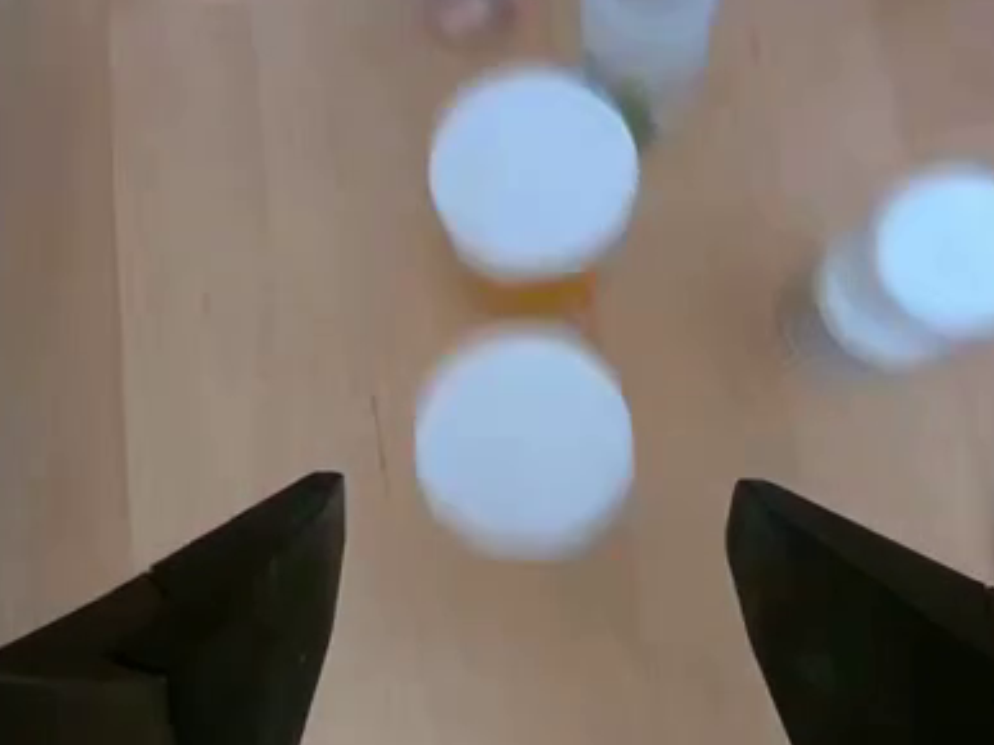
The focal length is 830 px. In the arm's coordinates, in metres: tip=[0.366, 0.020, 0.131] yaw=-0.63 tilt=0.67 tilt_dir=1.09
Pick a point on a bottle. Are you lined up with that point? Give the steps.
Bottle: pixel (527, 438)
Going straight down, the gripper lands at: (555, 584)
Error right in the picture ~ -0.005 m
Error up in the picture ~ 0.027 m
Picture right, in the arm's axes = (cos(yaw), sin(yaw)) = (cos(-0.63), sin(-0.63)) = (0.808, -0.589)
Picture up, in the arm's axes = (-sin(yaw), cos(yaw)) = (0.589, 0.808)
Move = error right * picture right + error up * picture up = -0.005 * (0.808, -0.589) + 0.027 * (0.589, 0.808) = (0.012, 0.025) m
New position = tip + move = (0.366, 0.020) + (0.012, 0.025) = (0.378, 0.045) m
Distance to move = sqrt(0.012**2 + 0.025**2) = 0.028 m
Lined up (within 0.02 m)? 0.028 >= 0.02, so no
